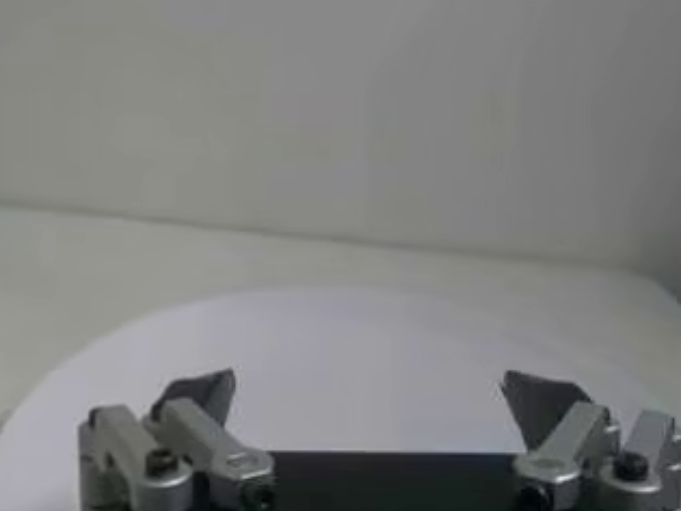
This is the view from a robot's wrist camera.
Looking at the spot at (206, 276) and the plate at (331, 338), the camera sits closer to the plate at (331, 338).
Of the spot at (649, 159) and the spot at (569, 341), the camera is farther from the spot at (649, 159).
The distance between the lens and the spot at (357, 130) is 0.583m.
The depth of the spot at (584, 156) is 0.591m.
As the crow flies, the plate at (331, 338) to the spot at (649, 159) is 0.344m.
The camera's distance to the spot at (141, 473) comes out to 0.145m.
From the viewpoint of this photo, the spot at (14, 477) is 0.274m away.
